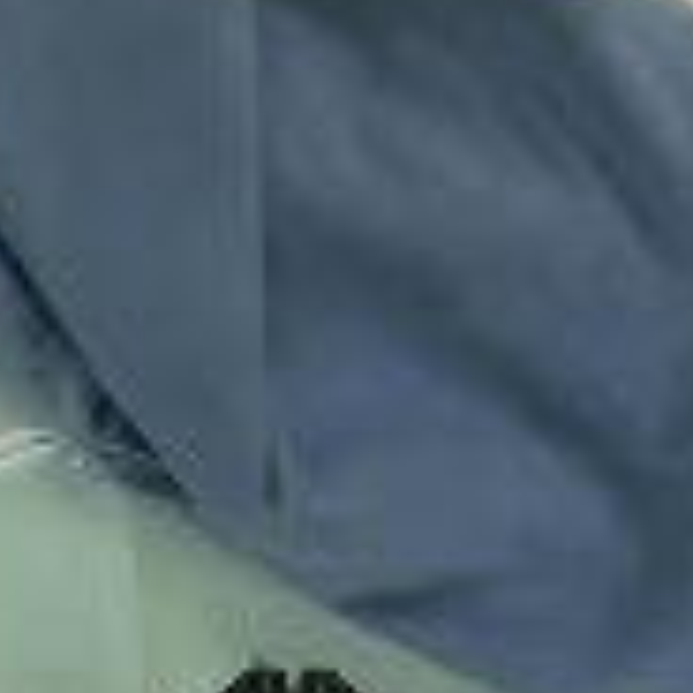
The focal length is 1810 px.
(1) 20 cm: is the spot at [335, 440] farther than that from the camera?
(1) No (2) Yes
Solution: 2
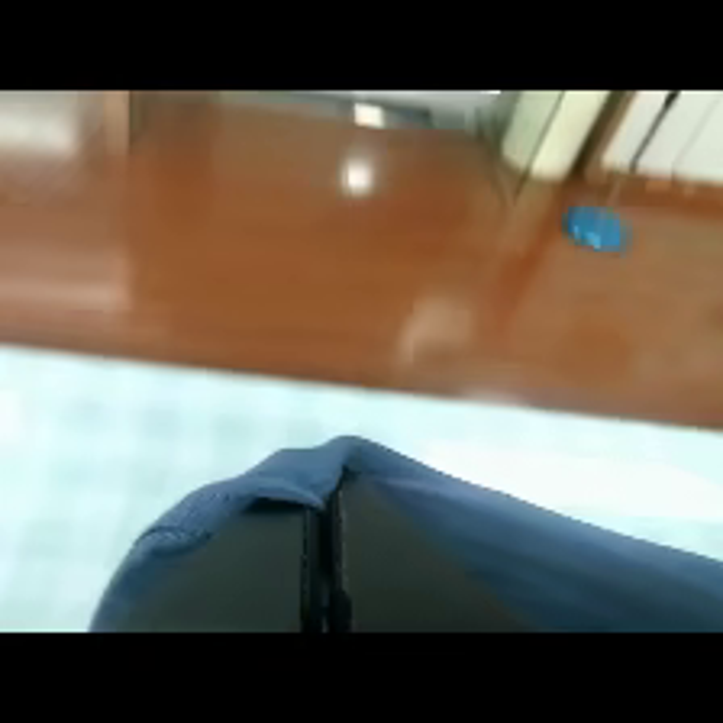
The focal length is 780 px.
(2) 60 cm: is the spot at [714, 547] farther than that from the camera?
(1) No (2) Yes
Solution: 2
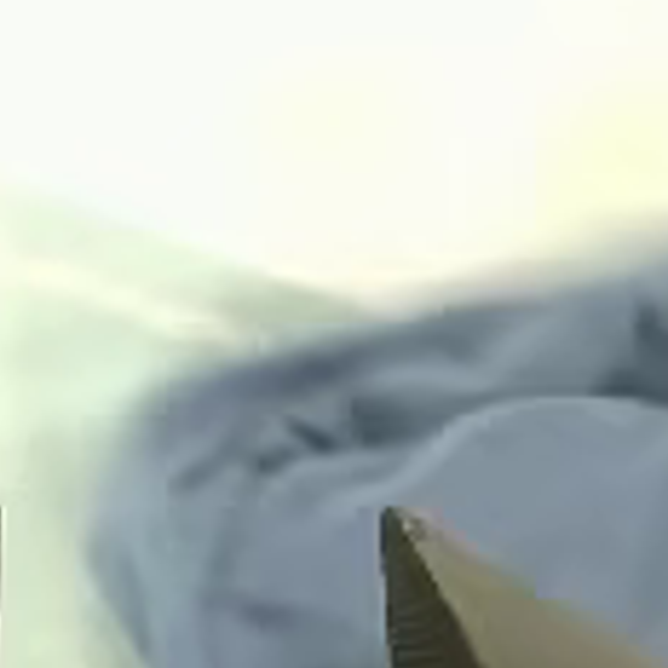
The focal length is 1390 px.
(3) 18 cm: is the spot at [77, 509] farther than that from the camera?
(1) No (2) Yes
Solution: 2
